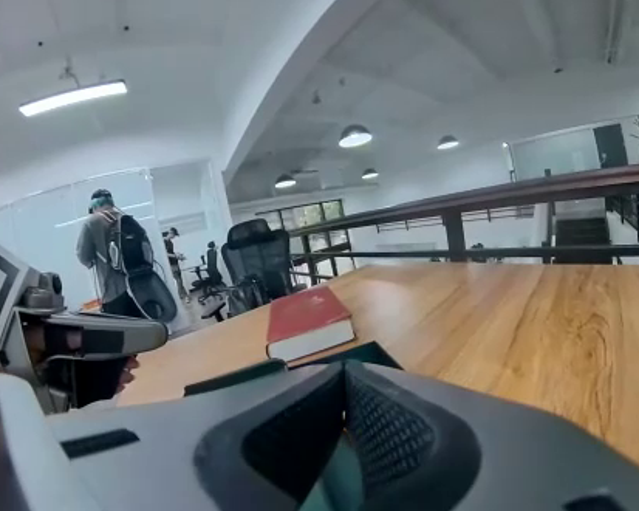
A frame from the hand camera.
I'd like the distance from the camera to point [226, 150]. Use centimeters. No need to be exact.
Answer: 310 cm
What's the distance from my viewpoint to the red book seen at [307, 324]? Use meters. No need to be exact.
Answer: 0.45 m
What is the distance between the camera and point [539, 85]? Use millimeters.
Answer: 2676 mm
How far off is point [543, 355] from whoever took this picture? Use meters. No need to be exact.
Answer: 0.22 m
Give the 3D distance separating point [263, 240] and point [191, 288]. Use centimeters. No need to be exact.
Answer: 387 cm
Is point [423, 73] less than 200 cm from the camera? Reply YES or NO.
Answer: NO
